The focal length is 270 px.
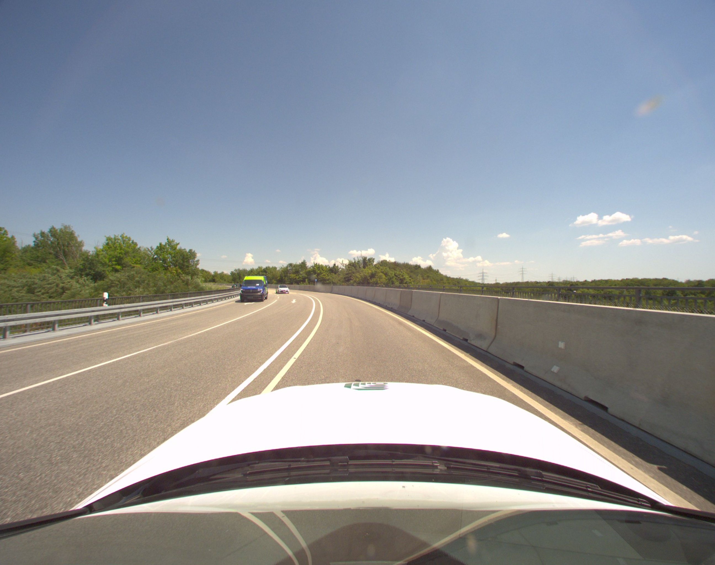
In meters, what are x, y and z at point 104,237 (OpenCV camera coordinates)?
(-50.51, -8.41, 52.49)

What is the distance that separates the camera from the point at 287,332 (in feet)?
28.0

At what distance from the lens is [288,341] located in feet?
23.2

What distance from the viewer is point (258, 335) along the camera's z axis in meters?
8.16

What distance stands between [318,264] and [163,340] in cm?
6949

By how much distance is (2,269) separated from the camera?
49.9 m

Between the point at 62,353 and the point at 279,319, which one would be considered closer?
the point at 62,353

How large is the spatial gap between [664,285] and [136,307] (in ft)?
59.9

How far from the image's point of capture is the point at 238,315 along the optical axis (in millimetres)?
14195

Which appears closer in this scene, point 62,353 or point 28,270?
point 62,353

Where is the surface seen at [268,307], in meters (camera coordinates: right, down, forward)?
(-6.46, 1.82, 18.46)

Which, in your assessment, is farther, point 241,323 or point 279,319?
point 279,319

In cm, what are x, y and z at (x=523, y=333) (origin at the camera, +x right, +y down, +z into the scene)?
(280, 91, 467)

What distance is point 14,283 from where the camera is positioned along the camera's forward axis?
44.8 m

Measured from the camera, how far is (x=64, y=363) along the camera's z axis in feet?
18.0

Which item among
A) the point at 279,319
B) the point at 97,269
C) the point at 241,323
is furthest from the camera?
the point at 97,269

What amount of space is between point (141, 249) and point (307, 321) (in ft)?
232

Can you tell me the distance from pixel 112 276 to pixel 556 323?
2437 inches

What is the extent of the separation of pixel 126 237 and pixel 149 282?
739 inches

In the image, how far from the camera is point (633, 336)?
2848mm

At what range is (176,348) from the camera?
21.9 ft

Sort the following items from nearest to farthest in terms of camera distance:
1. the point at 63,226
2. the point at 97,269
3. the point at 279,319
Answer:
the point at 279,319
the point at 97,269
the point at 63,226

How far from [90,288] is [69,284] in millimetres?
3026
